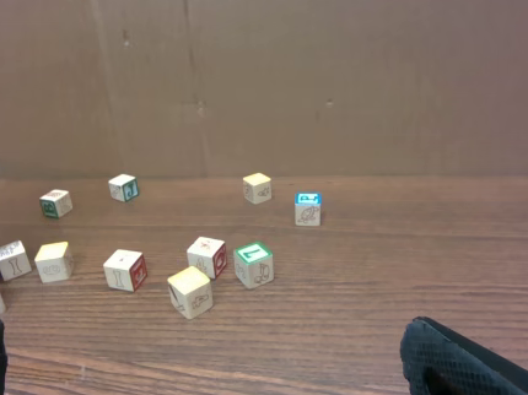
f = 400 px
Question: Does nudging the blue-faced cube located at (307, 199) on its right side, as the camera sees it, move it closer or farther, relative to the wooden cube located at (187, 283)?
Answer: Closer

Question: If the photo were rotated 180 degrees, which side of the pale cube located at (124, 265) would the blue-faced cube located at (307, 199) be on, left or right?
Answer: Left

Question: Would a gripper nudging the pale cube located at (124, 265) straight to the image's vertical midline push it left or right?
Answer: Right

